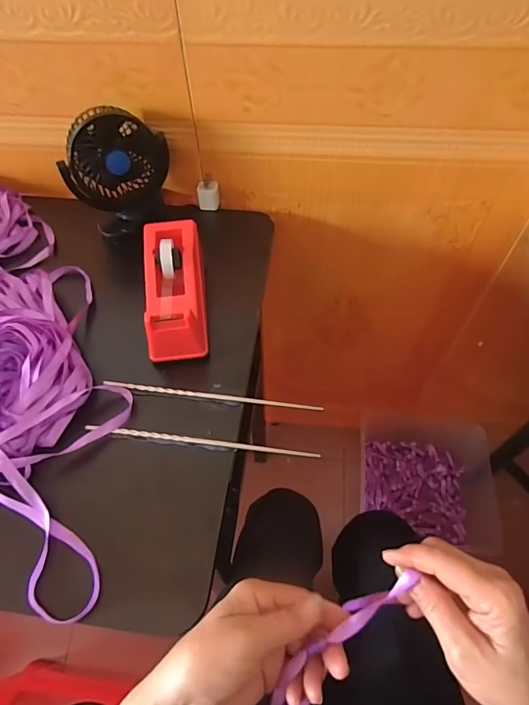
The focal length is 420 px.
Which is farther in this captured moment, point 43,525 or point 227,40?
point 227,40

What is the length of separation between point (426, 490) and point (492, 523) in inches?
6.06

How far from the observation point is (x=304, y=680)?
29.9 centimetres

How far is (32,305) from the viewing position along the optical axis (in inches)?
18.82

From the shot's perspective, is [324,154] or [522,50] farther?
[324,154]

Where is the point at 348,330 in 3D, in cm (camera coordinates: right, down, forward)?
(17.0, -4.5, 85.8)

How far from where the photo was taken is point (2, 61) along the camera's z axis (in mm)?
496

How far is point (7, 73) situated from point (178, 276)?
0.341 m

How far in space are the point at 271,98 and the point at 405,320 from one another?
48.2cm

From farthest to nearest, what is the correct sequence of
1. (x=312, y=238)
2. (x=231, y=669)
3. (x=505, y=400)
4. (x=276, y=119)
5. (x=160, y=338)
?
(x=505, y=400)
(x=312, y=238)
(x=276, y=119)
(x=160, y=338)
(x=231, y=669)

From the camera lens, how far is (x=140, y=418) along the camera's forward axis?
16.62 inches

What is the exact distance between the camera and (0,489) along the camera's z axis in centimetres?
36.8

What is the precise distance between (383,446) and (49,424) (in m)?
0.945

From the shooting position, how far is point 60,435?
1.307 ft

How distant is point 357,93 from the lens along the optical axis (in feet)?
1.573

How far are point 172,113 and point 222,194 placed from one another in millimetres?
122

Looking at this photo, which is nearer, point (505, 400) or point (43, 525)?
point (43, 525)

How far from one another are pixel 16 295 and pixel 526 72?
60.8cm

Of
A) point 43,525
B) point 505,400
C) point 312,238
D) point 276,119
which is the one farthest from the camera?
point 505,400

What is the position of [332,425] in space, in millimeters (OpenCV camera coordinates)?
(198, 211, 1220)

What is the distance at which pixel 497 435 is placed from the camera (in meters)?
1.074

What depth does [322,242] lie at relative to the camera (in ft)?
2.175

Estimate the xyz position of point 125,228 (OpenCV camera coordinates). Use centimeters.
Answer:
(-19.0, -16.9, 57.7)
